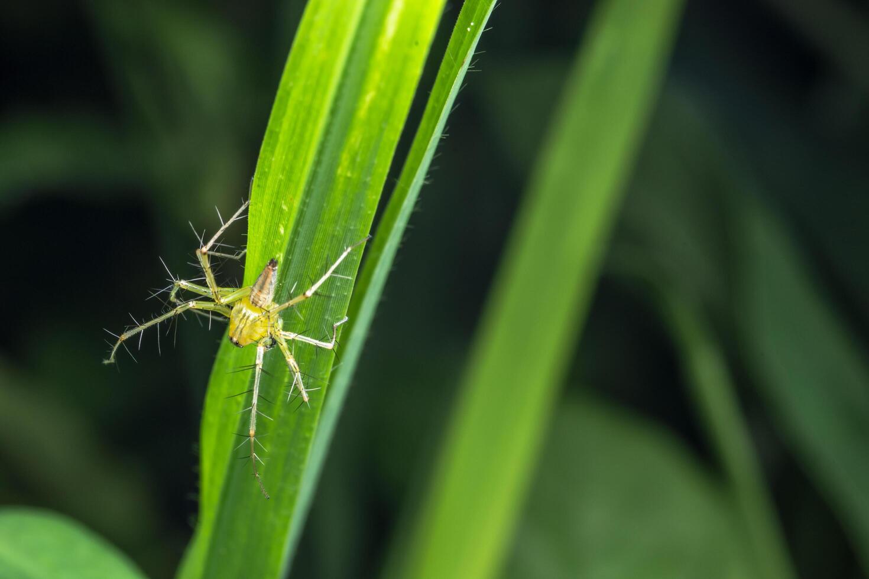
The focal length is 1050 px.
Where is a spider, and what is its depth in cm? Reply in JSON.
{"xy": [246, 318], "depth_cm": 8.4}
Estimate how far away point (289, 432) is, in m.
0.068
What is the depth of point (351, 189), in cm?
6.3
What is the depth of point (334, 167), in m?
0.063
